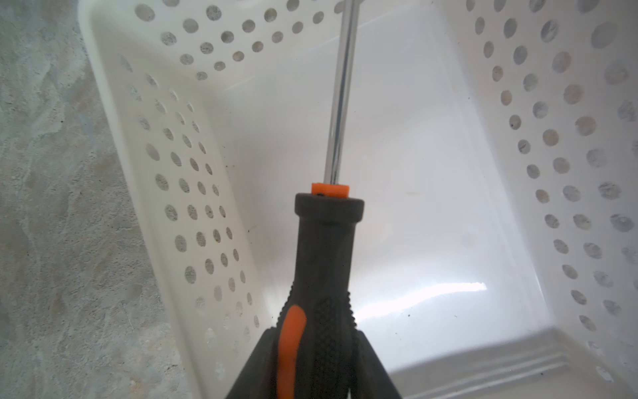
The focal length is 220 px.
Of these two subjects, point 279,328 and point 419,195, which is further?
point 419,195

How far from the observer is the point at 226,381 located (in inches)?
4.30

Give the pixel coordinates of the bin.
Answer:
[180, 193]

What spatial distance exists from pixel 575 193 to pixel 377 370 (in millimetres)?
137

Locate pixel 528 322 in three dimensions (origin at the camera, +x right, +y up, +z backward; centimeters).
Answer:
(14.8, -7.7, -15.3)

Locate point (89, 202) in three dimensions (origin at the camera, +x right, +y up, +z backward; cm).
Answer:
(-19.4, 0.1, -19.2)

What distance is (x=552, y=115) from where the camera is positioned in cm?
11.5

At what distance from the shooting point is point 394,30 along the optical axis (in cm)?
16.0

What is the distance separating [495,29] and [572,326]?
0.18 m

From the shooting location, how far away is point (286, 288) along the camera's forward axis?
17.1 cm

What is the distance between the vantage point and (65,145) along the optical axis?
0.637 feet

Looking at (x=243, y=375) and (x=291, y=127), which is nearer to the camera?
(x=243, y=375)

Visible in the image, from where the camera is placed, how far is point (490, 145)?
0.15 metres

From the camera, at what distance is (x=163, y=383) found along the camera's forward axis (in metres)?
0.18

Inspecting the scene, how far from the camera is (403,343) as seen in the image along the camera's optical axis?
16.2 cm

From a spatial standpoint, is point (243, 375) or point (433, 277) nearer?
point (243, 375)

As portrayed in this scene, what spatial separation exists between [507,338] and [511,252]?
0.185 ft

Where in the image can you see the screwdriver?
(324, 248)

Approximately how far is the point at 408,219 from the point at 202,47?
171mm
